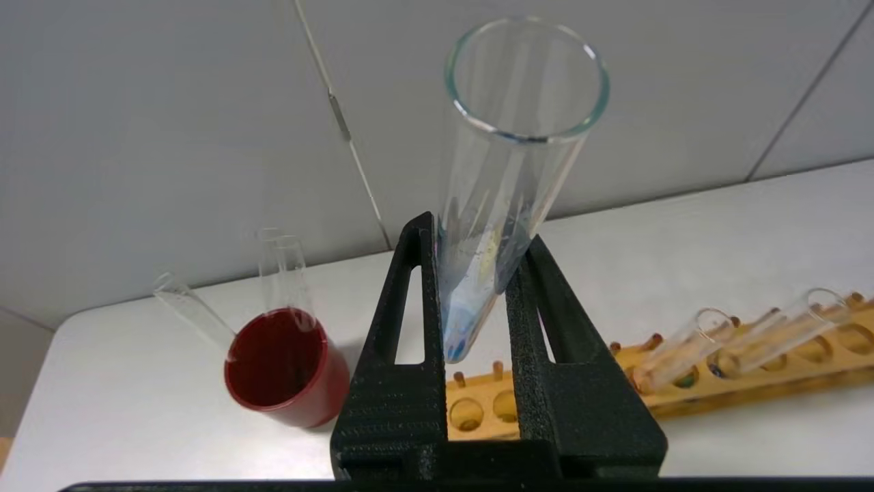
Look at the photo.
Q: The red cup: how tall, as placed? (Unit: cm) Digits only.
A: 9.4
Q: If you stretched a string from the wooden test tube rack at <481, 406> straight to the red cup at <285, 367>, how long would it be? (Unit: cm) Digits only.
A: 19.0
